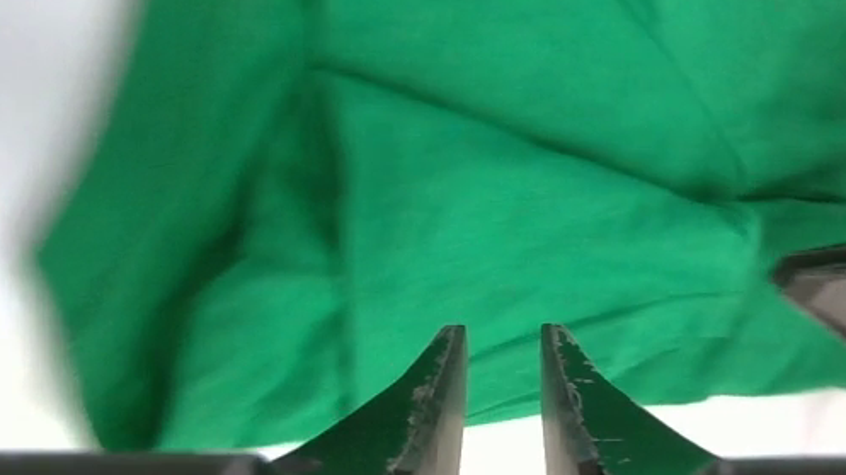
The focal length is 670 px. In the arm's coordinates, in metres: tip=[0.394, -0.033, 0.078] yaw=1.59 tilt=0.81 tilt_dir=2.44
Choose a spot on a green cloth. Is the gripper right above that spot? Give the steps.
Green cloth: pixel (520, 104)
Spot straight below the gripper: (380, 270)
Offset right in the image ≈ 0.052 m
Offset up in the image ≈ 0.046 m
Image right, in the arm's axes = (cos(yaw), sin(yaw)) = (cos(1.59), sin(1.59)) = (-0.019, 1.000)
Image up, in the arm's axes = (-sin(yaw), cos(yaw)) = (-1.000, -0.019)
Move = offset right · image right + offset up · image up = 0.052 · (-0.019, 1.000) + 0.046 · (-1.000, -0.019) = (-0.047, 0.051) m
Goal = tip + move = (0.394, -0.033) + (-0.047, 0.051) = (0.347, 0.018) m
Distance to move = √((-0.047)² + 0.051²) = 0.069 m
Lined up (within 0.02 m)? 0.069 ≥ 0.02, so no
